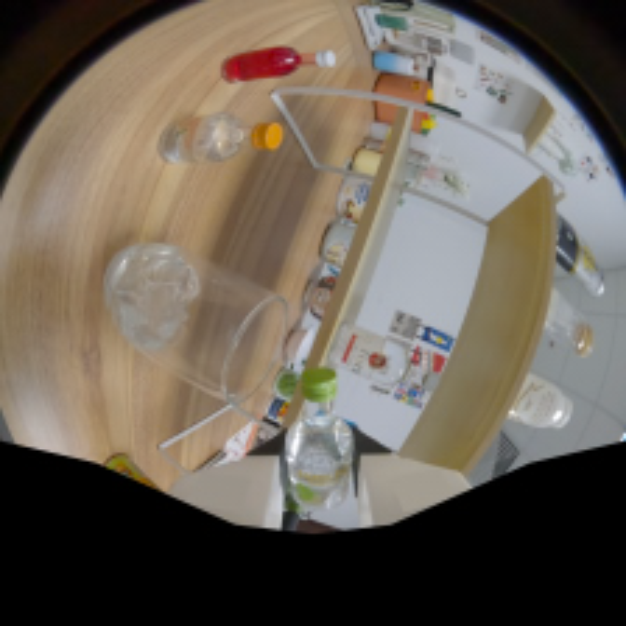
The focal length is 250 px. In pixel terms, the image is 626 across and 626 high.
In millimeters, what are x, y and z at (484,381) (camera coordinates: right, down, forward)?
(172, 67, 193)

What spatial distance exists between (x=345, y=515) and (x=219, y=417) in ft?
9.159

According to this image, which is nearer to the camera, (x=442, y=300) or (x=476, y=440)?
(x=476, y=440)

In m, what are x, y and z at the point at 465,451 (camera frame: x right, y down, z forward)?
(0.141, 0.127, 0.166)

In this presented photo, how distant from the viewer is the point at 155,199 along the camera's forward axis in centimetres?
14.8

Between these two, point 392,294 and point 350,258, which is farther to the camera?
point 392,294

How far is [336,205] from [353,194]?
0.184 feet

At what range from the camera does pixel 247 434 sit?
1.978 ft

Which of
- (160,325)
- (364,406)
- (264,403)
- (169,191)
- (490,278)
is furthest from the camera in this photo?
(364,406)

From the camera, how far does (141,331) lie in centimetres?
10.8

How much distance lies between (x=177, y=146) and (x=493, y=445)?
106.74 inches

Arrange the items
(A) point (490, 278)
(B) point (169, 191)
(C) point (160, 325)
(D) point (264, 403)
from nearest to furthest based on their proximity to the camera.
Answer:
(C) point (160, 325)
(B) point (169, 191)
(A) point (490, 278)
(D) point (264, 403)

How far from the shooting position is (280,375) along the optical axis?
66.8cm

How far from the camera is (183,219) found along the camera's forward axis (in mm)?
187

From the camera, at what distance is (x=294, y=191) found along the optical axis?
357mm

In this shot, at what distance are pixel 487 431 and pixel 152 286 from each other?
26.1 centimetres

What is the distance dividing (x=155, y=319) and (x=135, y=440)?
0.726ft

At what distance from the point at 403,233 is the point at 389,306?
62.1cm

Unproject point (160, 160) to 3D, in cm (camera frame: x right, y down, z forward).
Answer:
(-11.9, -12.0, 13.2)

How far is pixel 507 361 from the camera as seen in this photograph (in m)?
0.165

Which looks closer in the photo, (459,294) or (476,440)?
(476,440)

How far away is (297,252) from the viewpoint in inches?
18.67

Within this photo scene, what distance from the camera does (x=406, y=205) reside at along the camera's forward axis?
1.824m
